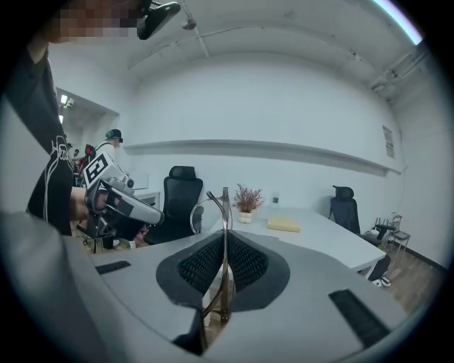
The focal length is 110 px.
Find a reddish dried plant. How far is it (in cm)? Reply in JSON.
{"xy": [248, 199], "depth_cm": 71.2}
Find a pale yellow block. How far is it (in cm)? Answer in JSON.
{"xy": [279, 223], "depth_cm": 64.8}
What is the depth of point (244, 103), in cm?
115.8
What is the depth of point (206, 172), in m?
1.399
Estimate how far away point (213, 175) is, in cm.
138.2
